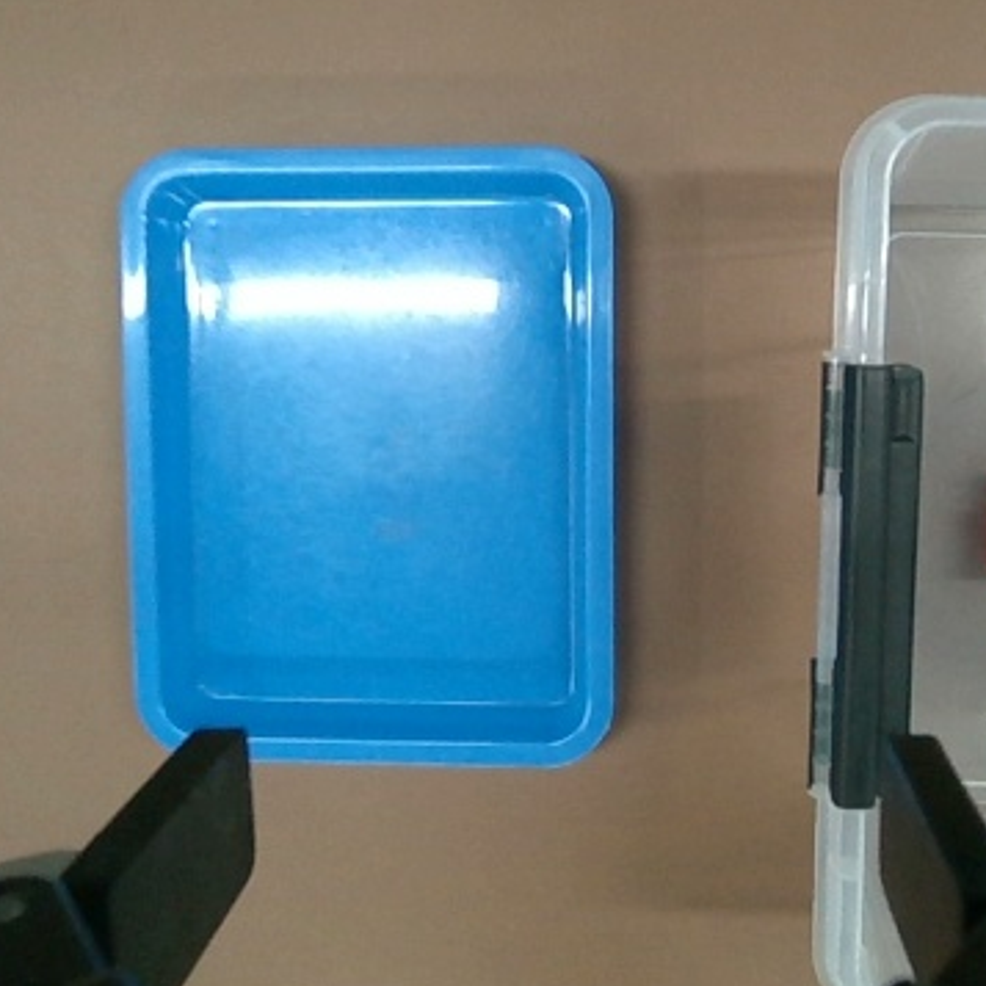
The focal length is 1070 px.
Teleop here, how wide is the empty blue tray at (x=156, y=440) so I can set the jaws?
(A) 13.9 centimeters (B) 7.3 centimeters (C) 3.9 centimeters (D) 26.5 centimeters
(D)
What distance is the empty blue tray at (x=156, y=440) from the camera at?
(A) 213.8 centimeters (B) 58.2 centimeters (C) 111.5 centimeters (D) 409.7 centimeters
(B)
